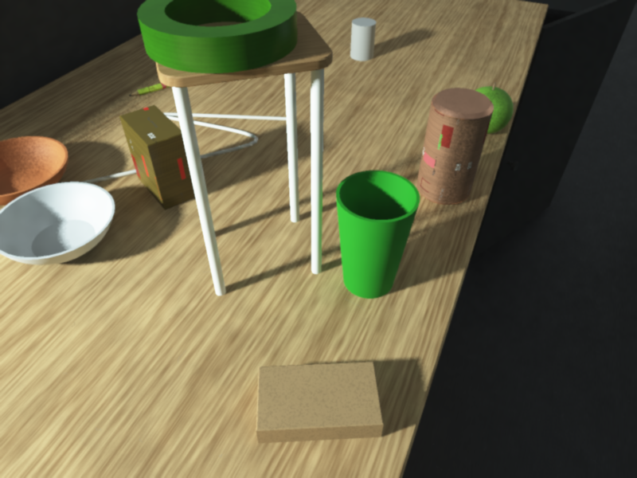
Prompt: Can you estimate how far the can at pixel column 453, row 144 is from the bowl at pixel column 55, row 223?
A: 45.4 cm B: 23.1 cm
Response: A

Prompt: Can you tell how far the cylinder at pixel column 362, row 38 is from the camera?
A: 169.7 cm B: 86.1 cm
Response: B

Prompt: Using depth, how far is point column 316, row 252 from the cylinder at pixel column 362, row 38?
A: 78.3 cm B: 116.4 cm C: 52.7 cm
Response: C

